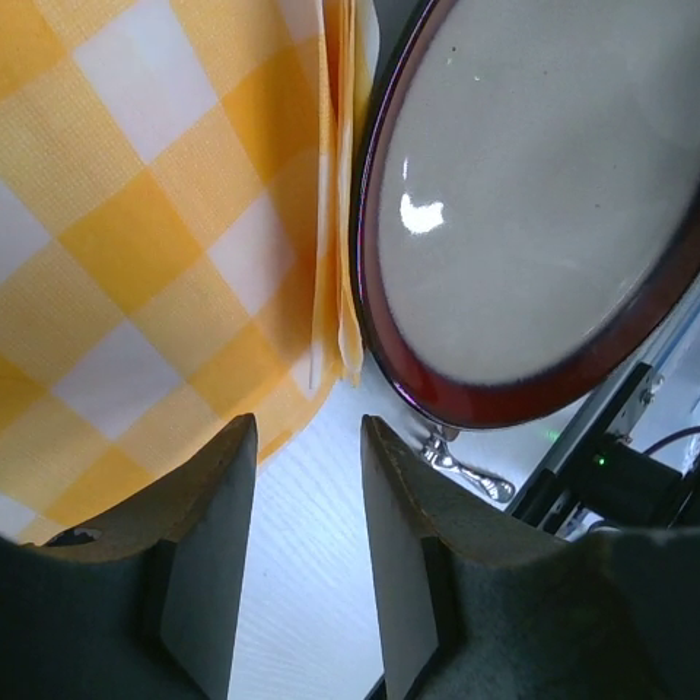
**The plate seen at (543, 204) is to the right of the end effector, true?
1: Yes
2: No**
1

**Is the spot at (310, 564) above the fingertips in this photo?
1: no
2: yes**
1

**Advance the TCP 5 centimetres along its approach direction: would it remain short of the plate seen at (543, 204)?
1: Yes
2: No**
1

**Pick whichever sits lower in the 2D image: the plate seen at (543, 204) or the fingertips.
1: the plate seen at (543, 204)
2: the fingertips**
2

